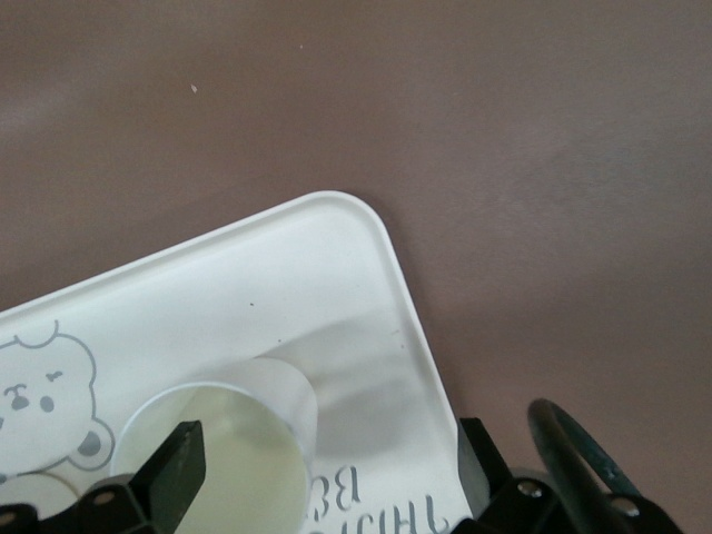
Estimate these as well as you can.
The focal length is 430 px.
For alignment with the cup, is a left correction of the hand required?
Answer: yes
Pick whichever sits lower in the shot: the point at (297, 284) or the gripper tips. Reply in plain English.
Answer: The gripper tips are lower in the shot.
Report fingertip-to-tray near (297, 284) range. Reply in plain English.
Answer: 9 centimeters, roughly.
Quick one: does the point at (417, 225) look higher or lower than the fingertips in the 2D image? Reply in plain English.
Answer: The point at (417, 225) is higher in the 2D image.
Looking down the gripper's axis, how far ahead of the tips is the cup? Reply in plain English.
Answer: Still 7 centimeters.
